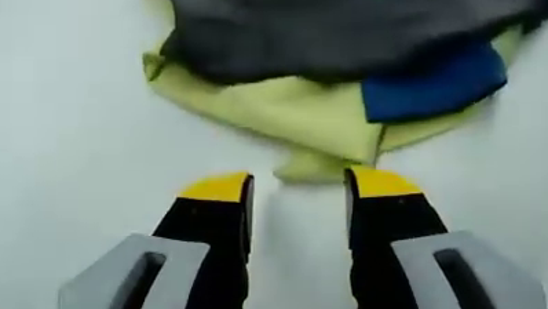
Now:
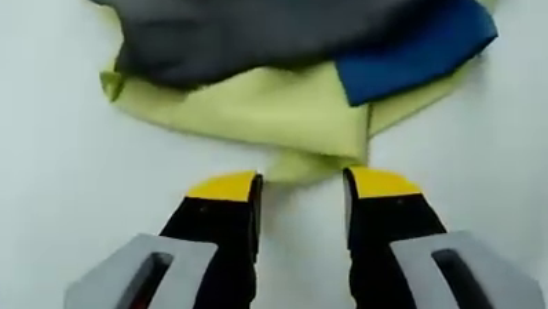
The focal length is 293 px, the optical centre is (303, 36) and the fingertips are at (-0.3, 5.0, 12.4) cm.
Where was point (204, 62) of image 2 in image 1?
[244, 63]
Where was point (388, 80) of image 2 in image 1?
[405, 106]
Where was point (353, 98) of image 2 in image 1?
[371, 116]
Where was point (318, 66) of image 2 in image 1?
[345, 84]
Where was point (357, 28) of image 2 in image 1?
[384, 56]
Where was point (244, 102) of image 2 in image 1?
[274, 103]
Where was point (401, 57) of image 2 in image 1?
[419, 88]
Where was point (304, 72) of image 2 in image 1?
[332, 87]
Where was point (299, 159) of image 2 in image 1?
[310, 158]
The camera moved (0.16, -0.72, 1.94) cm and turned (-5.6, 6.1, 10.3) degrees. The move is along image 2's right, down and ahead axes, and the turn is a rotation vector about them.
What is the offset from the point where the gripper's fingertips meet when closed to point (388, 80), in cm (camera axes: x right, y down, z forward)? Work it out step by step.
In image 1: (405, 106)
Lens distortion: too large to triangulate
Depth by eye ≈ 13.7 cm
Right of the camera = (x − centre x) × depth ÷ focal length = (388 − 303) × 13.7 ÷ 293 = 4.0 cm
Down from the camera = (y − centre y) × depth ÷ focal length = (80 − 36) × 13.7 ÷ 293 = 2.1 cm
Offset = (right, down, depth) − fingertips = (4.0, 2.1, 13.7) − (-0.3, 5.0, 12.4) = (4.3, -2.9, 1.3) cm
Would the fingertips close on that exact spot? no
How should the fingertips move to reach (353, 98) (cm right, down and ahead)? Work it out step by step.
In image 1: (371, 116)
Lens distortion: small
Corrected for the turn = (371, 116) rotated by (5.6, -6.1, -10.3) degrees = (348, 75)
Disparity in y = 75 − 98 = -23 px
Pixels from centre = 75 − 36 = 39 px
Depth = (focal length × move down − pixels from centre × move ahead) ÷ disparity = (293 × (-0.72) − 39 × 1.94) ÷ (-23) = (-210.96 − 75.66) ÷ (-23) = -286.62 ÷ (-23) = 12.5 cm
Right of the camera = (x − centre x) × depth ÷ focal length = (353 − 303) × 12.5 ÷ 293 = 2.1 cm
Down from the camera = (y − centre y) × depth ÷ focal length = (98 − 36) × 12.5 ÷ 293 = 2.6 cm
Offset = (right, down, depth) − fingertips = (2.1, 2.6, 12.5) − (-0.3, 5.0, 12.4) = (2.4, -2.4, 0.1) cm
Would the fingertips close on that exact spot? no
